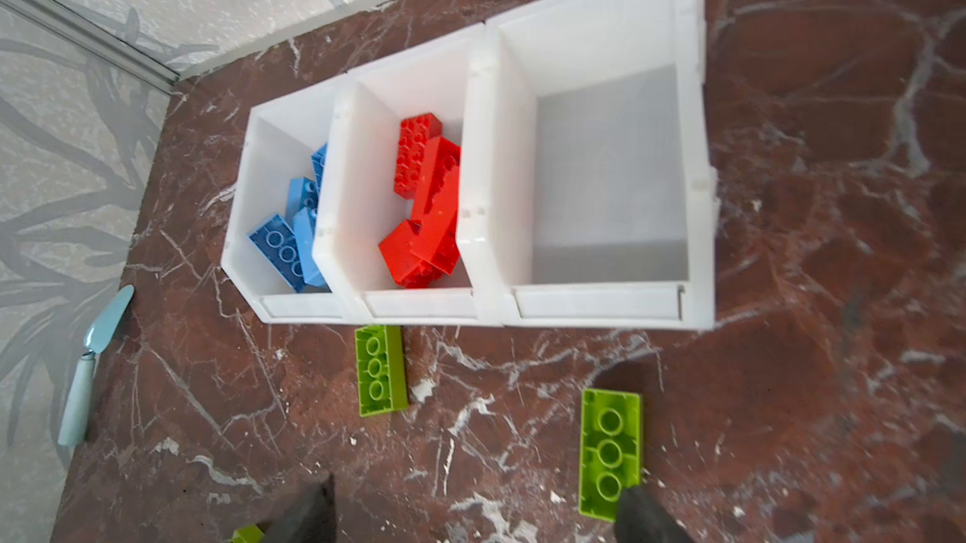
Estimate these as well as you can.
(1) Sweeping a sheet leftward across the whole view, which ends up covered first: the red lego at column 419, row 126 or the green brick at column 609, row 468?
Solution: the green brick
(2) Is it false that the red lego at column 419, row 126 is closer to the camera than the green brick at column 609, row 468?
Solution: yes
(3) In a depth map from this camera where larger values mean farther, would the green brick at column 609, row 468 have a smaller value than the red lego at column 419, row 126?
Solution: yes
(4) Asked which side of the green brick at column 609, row 468 the red lego at column 419, row 126 is on, which answer would be a lie, right or left?
Solution: right
